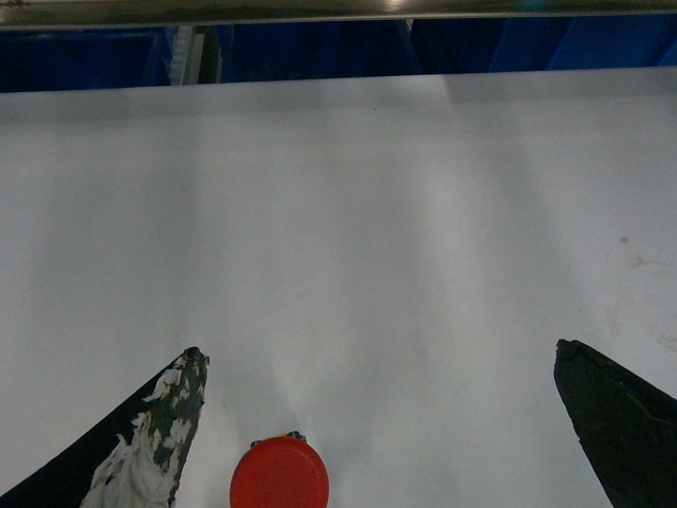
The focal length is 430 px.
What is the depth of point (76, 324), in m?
0.252
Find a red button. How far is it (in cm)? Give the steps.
Location: (279, 476)
Edges: (235, 470), (326, 470)
Size in pixels = 326 - 235 = 91 px
Actual size ≈ 3.3 cm
Distance from the camera = focal length · actual size / size in pixels = 430 · 3.3 / 91 = 15.6 cm
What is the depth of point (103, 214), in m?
0.284
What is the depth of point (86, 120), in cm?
31.8
